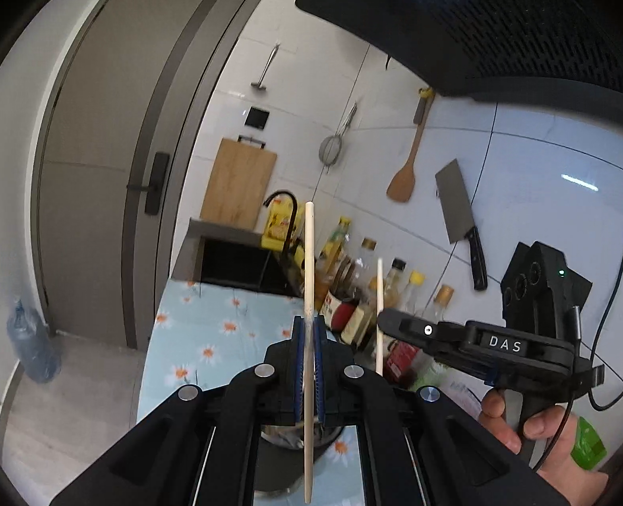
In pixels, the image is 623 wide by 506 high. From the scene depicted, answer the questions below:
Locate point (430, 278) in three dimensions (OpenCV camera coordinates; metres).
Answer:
(0.270, 0.056, 0.508)

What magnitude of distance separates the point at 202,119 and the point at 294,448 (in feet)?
3.657

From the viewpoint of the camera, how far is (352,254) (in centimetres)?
61.9

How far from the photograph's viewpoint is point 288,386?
7.3 centimetres

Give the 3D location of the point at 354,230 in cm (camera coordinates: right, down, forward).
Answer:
(14.4, -7.6, 81.4)

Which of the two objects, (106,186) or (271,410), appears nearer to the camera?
(271,410)

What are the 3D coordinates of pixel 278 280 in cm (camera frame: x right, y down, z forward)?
(-13.0, 10.9, 96.2)

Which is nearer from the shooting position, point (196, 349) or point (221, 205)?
point (196, 349)

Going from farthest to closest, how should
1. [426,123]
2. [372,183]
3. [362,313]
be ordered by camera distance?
[372,183] > [426,123] > [362,313]

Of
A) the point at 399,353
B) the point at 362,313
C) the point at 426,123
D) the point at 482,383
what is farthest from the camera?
the point at 426,123

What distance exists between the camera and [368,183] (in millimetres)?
789

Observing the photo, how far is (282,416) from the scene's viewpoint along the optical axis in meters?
0.064

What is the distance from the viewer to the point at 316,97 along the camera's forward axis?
97.5cm

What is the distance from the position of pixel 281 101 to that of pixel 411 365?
1.088m

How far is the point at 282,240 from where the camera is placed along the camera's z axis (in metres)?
1.108

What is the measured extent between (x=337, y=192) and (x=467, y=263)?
638 mm

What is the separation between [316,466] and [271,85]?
1241 mm

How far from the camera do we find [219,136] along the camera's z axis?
2.996 ft

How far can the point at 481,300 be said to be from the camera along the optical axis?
0.383 m

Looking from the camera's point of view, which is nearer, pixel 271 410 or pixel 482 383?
pixel 271 410

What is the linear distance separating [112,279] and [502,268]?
1529 mm

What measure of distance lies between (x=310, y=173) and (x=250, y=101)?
0.438m

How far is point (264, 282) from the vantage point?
1.105 m
